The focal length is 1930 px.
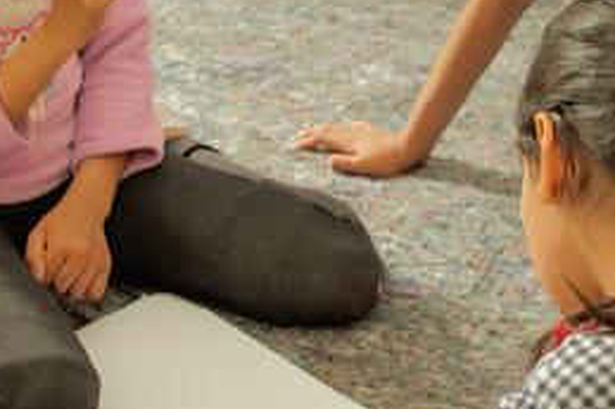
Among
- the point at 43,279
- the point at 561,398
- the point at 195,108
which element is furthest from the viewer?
the point at 195,108

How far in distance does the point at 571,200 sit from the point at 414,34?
118 centimetres

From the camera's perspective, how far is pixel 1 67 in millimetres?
1585

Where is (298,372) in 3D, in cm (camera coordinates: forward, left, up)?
(164, 1, -14)

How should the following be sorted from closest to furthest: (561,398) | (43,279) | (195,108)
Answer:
(561,398) → (43,279) → (195,108)

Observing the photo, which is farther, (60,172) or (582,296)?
(60,172)

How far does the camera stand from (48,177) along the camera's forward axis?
67.6 inches

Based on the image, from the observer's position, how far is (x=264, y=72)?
216 cm

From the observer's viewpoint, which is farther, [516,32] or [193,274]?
[516,32]

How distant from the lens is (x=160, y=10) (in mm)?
2314

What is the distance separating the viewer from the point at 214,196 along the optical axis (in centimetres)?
174

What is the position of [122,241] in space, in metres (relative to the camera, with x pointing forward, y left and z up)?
(1.75, 0.17, -0.03)

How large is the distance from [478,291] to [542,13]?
60 centimetres

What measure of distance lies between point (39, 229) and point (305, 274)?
236 mm

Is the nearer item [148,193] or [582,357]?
[582,357]

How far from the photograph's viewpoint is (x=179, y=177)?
5.76ft

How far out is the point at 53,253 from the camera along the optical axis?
5.49 feet

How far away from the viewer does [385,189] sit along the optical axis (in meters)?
1.95

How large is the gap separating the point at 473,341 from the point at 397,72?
522mm

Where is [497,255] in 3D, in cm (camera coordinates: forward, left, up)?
(183, -18, -5)

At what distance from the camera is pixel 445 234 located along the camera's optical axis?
1866 mm

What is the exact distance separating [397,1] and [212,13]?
0.22 metres

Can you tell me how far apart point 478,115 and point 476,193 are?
0.54ft
